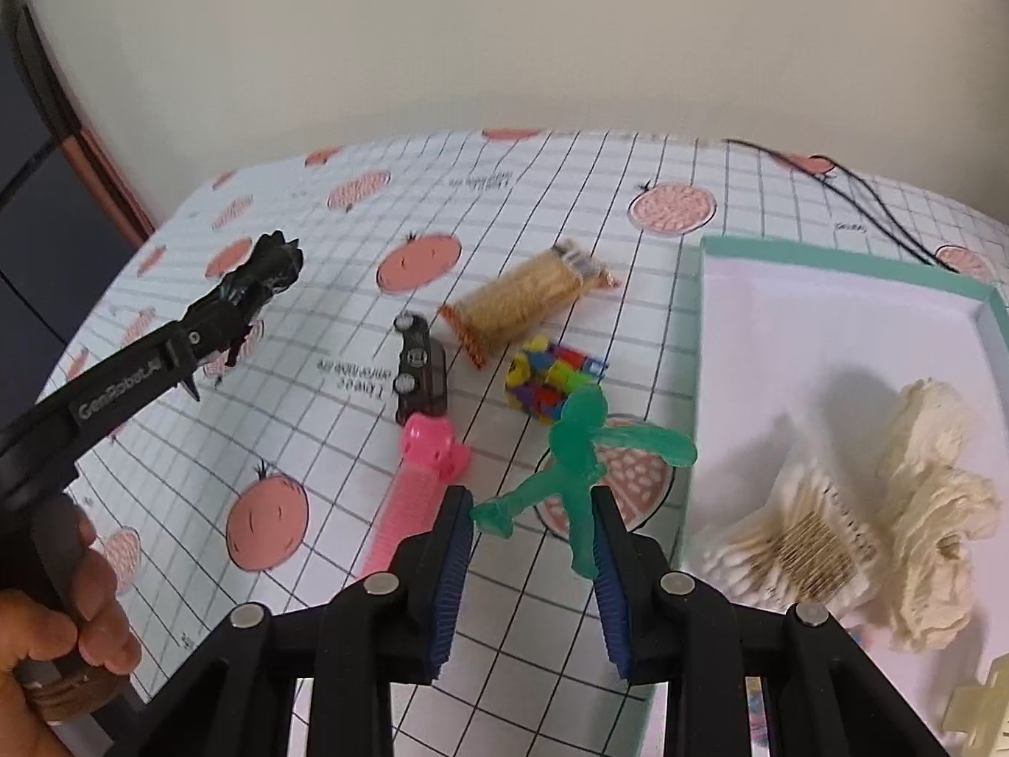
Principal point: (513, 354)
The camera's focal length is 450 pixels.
**Estimate the camera-relative 3D coordinates of the cracker packet. Units: cm. Axes: x right, y down, z forward.**
(0.0, -4.1, 25.1)

**xyz of the pink comb relative to the camera, in cm, axes x right, y down, z forward.**
(-5.1, 4.9, 19.8)

**Estimate where the black toy car is relative to the camera in 3D, returning x, y, z in cm with axes x right, y down, z forward.**
(-5.4, -0.6, 23.4)

